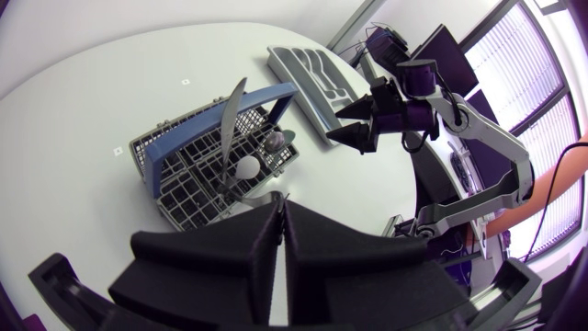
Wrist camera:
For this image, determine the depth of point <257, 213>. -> 8.3 centimetres
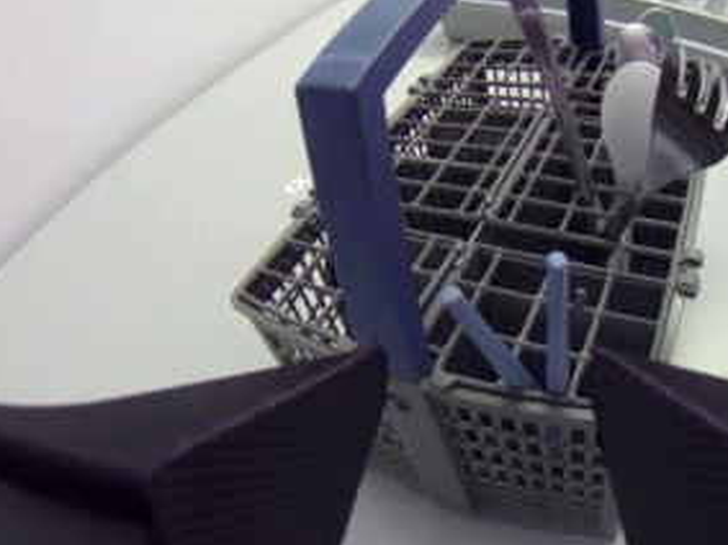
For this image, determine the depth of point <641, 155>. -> 19.1 centimetres
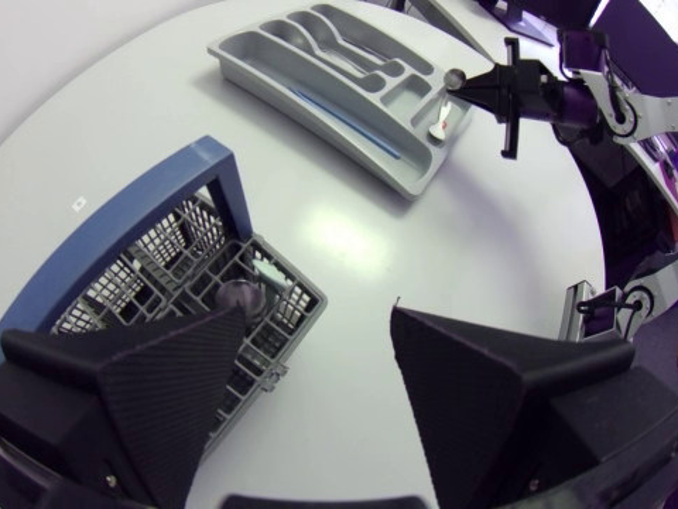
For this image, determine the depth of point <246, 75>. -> 35.7 centimetres
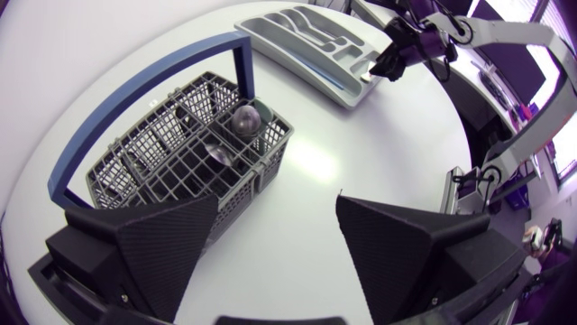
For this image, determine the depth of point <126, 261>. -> 3.6 centimetres
